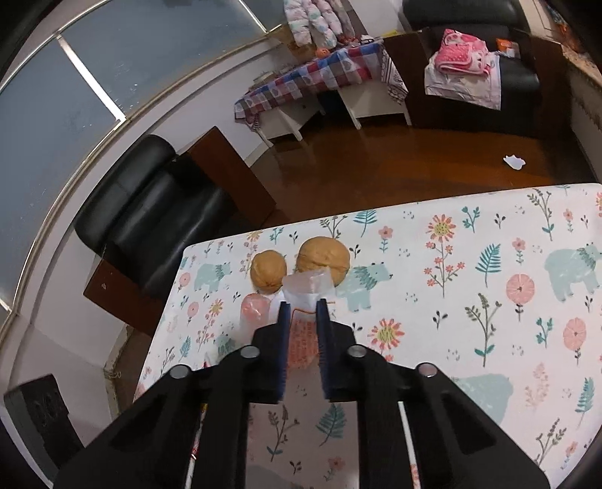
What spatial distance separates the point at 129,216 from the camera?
3.421 feet

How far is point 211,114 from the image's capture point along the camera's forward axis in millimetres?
1486

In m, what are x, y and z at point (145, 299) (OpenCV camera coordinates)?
(-0.642, 0.209, 0.773)

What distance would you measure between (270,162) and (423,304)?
1767 mm

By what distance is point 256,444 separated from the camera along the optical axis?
0.121 meters

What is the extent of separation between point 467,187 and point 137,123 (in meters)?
1.865

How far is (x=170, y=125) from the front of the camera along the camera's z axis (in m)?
1.278

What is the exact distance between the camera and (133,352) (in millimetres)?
1194

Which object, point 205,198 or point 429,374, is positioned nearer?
point 429,374

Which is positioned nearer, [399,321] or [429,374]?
[429,374]

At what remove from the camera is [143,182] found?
1091 millimetres

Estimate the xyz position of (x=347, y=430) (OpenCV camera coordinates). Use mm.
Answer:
(27, 110, 106)

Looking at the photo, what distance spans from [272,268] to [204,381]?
122 millimetres

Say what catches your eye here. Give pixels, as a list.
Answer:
- orange-and-clear crumpled plastic bag (301,339)

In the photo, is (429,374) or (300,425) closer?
(429,374)

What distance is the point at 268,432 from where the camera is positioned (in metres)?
0.124

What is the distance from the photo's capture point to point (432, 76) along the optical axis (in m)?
0.696

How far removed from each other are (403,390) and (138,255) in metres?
1.283
